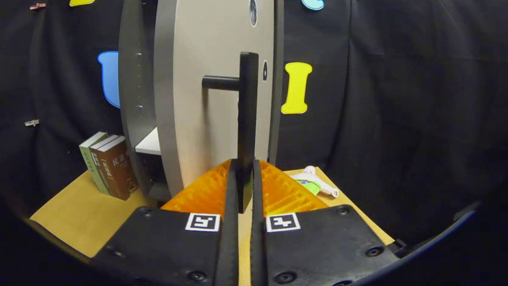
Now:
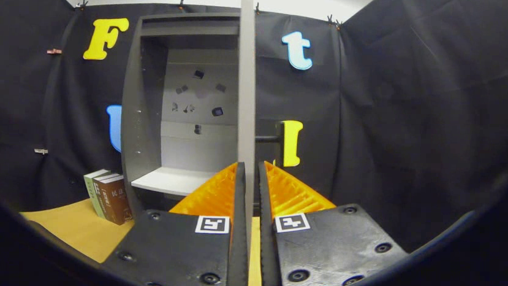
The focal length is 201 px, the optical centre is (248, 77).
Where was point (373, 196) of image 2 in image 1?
[376, 150]
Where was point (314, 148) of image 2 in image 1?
[322, 95]
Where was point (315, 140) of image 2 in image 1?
[322, 86]
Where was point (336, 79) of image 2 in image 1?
[346, 24]
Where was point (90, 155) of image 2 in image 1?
[84, 116]
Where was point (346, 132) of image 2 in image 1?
[353, 81]
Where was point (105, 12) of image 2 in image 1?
out of view
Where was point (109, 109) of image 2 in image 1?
[101, 57]
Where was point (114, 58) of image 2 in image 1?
[104, 0]
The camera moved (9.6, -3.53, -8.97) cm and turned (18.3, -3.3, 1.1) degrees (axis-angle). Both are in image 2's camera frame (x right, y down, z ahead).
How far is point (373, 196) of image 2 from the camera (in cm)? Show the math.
Same point in image 1: (376, 150)
Lens distortion: too large to triangulate
Depth by eye ≈ 77.7 cm
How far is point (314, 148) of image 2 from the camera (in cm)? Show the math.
Same point in image 1: (322, 95)
Lens distortion: too large to triangulate
Depth by eye ≈ 107.7 cm
